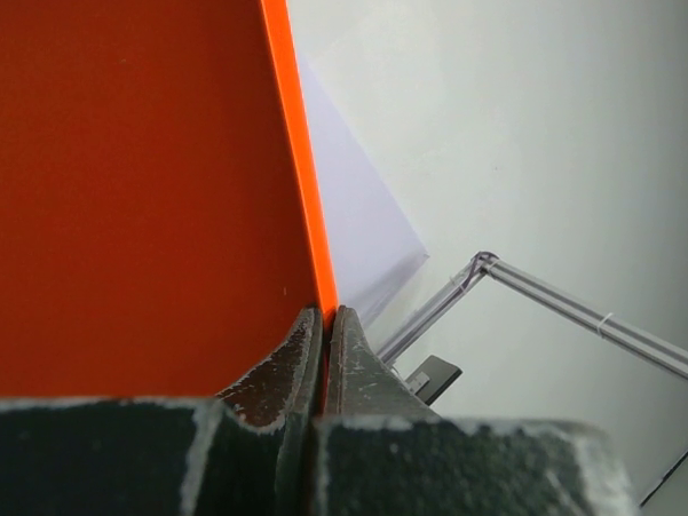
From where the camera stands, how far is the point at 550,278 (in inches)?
53.68

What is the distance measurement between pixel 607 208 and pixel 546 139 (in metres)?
0.357

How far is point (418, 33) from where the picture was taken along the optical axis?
920mm

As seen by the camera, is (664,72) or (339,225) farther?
(664,72)

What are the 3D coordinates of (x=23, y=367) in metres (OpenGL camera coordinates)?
(-0.107, -0.037, -0.166)

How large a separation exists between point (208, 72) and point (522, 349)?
4.828 ft

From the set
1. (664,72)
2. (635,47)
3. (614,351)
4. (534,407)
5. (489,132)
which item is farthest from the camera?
(614,351)

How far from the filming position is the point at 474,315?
1306 mm

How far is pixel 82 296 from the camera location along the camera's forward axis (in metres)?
0.157

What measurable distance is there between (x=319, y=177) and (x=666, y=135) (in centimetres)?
108.3

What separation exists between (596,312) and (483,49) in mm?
573

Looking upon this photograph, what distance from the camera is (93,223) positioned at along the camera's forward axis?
5.92 inches

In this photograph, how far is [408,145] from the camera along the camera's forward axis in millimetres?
998

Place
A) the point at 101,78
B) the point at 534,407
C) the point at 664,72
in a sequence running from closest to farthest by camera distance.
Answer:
the point at 101,78 < the point at 664,72 < the point at 534,407

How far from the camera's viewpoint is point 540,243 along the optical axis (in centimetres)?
129.2

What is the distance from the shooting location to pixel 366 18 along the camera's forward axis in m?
0.863

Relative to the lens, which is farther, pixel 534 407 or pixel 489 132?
pixel 534 407

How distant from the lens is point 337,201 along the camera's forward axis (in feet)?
3.103

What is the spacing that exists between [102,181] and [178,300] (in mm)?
42

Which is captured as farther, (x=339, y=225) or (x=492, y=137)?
(x=492, y=137)

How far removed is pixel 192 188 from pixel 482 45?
3.266 feet

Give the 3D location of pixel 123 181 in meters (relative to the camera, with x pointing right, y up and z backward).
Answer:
(-0.065, 0.023, -0.146)

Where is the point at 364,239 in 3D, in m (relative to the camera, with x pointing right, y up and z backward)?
(0.043, 0.037, -1.011)
